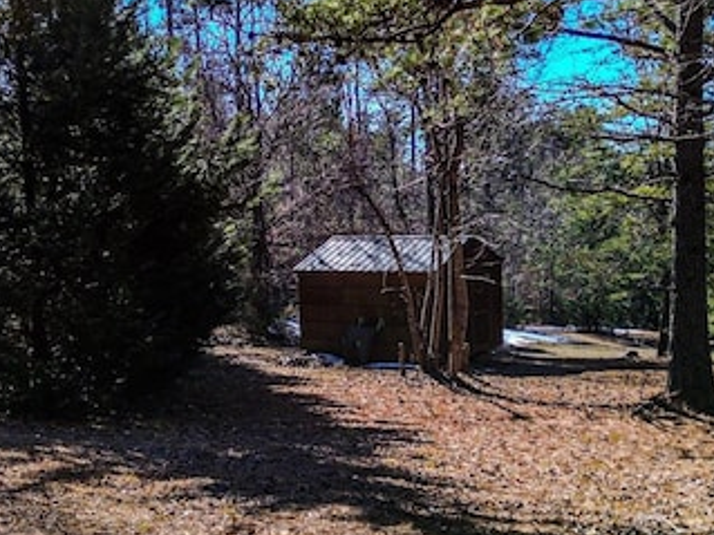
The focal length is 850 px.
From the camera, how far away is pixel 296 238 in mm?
21275

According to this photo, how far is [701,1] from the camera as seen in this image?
540 cm

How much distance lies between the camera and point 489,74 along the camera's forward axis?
8099mm

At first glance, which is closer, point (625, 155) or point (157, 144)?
point (157, 144)

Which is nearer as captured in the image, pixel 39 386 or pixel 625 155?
pixel 39 386

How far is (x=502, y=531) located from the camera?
15.8ft

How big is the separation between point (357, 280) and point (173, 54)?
9238mm

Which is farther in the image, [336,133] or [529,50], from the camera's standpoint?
[336,133]

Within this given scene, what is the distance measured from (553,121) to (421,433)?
4.51 metres

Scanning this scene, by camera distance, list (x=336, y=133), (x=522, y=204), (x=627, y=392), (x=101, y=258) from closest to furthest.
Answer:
(x=101, y=258)
(x=627, y=392)
(x=336, y=133)
(x=522, y=204)

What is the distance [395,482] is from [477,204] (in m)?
13.5

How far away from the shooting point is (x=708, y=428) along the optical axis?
29.3ft

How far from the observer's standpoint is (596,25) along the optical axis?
335 inches

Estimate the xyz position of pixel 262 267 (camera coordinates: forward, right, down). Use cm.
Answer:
(1973, -218, 0)

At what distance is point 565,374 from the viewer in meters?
14.9

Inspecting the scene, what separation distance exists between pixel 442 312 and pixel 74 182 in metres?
7.77

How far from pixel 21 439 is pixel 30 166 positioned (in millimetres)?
2705

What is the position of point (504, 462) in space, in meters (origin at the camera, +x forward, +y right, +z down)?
(7.23, 1.27, 1.67)

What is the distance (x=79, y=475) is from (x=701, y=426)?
6401mm

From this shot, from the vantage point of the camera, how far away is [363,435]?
327 inches

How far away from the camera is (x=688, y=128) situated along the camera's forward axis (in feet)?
30.6

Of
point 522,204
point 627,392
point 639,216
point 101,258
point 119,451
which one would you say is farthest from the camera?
point 522,204

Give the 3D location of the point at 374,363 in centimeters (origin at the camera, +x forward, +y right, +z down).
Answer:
(1736, 37, 198)
